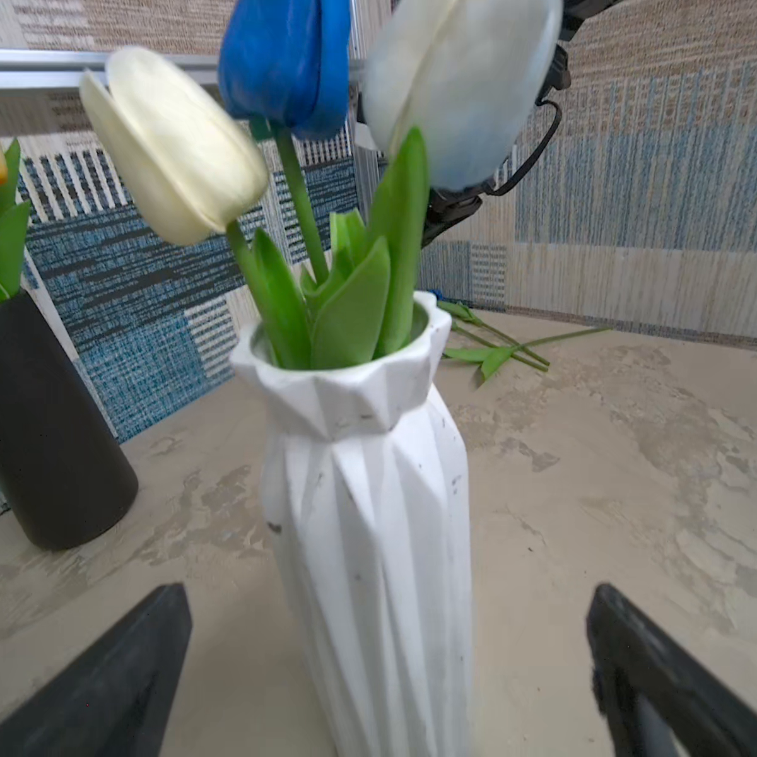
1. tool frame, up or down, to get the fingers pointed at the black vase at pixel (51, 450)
down
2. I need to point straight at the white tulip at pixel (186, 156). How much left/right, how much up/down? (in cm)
4.5 left, 8.4 up
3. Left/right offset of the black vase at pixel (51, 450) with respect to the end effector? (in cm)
28.1 left
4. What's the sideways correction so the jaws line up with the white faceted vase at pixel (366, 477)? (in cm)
0.4 left
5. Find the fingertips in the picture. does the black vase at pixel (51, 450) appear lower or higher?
higher
